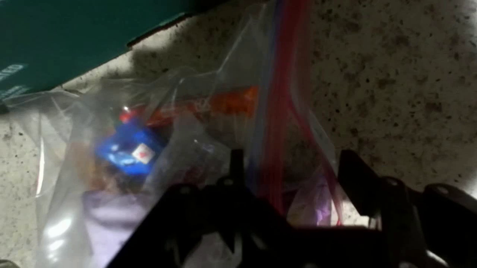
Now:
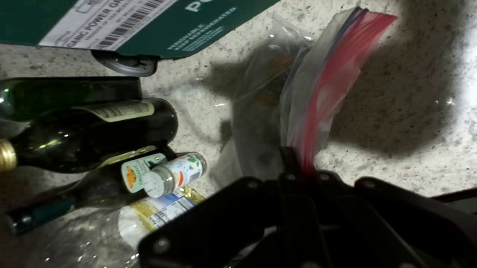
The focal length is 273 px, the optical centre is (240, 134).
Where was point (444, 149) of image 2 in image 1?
out of view
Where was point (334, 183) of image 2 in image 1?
on the gripper
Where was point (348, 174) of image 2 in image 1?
out of view
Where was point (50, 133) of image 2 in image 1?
out of view
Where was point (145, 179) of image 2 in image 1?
out of view
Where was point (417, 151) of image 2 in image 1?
out of view
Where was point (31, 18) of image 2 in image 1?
out of view
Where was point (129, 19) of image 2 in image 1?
out of view
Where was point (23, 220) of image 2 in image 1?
out of view
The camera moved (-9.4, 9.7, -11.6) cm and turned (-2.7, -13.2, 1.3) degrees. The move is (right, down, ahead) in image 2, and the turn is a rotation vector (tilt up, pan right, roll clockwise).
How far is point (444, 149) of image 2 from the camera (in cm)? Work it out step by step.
Match in image 1: out of view, so can't triangulate
Depth ≈ 29.5 cm
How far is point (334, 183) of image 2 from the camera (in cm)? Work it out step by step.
Match in image 1: it moves with the camera, so can't triangulate
Depth ≈ 12.2 cm
